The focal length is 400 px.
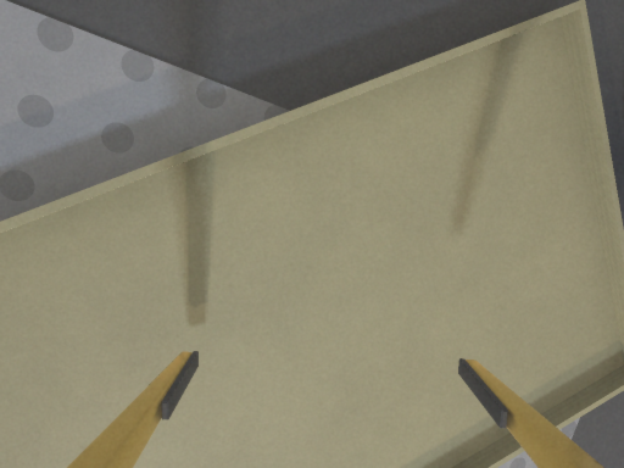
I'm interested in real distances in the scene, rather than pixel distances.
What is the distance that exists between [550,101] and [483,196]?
0.152 ft

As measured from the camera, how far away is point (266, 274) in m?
0.142

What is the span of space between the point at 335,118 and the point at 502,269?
94 millimetres

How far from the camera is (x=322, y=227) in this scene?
0.145m

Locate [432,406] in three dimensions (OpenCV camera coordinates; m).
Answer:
(0.051, 0.073, 0.171)

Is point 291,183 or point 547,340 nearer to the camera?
point 291,183

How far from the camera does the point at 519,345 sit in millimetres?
178

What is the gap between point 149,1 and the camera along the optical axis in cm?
12.2

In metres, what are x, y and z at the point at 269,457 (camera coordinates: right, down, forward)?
(-0.016, 0.086, 0.155)

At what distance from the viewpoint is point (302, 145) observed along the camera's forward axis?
0.452 feet

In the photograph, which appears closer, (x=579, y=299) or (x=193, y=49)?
(x=193, y=49)

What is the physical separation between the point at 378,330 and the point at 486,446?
0.083 metres

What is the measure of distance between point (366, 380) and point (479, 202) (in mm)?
83

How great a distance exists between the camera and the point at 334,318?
152mm

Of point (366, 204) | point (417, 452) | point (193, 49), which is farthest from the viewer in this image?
point (417, 452)

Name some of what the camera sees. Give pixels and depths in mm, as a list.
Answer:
- tray (336, 273): 149 mm

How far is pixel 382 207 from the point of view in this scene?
149mm

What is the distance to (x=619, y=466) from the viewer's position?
0.215 meters
